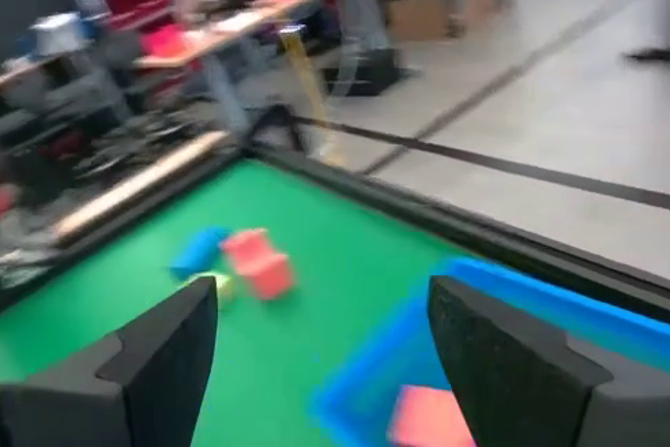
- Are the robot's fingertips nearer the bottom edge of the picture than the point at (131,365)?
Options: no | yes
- no
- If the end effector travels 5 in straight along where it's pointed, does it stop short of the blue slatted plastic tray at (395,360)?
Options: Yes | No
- No
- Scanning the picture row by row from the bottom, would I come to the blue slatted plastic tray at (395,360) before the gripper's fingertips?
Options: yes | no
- yes
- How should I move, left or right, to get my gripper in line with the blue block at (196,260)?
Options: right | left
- left
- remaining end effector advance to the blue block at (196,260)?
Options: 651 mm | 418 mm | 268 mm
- 268 mm
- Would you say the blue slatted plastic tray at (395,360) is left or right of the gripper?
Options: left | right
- right
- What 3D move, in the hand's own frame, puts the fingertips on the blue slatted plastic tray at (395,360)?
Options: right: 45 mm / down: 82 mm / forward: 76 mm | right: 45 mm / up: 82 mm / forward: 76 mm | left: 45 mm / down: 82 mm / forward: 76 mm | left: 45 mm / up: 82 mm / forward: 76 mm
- right: 45 mm / down: 82 mm / forward: 76 mm
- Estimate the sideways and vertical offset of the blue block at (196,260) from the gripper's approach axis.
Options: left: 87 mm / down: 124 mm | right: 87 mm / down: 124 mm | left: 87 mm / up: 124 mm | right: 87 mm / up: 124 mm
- left: 87 mm / down: 124 mm
